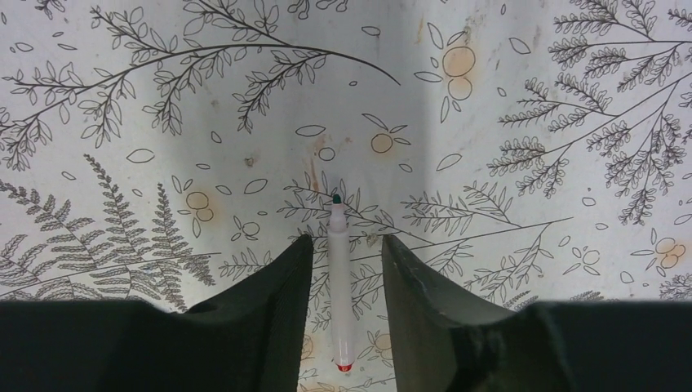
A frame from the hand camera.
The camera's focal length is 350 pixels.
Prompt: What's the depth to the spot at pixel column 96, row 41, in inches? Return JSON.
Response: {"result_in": 4.8}

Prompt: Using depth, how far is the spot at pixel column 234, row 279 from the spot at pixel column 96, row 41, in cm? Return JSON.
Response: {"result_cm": 10.4}

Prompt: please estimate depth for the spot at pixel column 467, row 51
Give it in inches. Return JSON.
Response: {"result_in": 5.3}

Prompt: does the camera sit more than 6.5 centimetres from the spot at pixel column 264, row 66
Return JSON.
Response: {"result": true}

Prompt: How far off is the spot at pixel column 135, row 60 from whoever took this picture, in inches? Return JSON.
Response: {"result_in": 5.0}

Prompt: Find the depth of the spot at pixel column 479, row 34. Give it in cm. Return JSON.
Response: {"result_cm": 13.2}

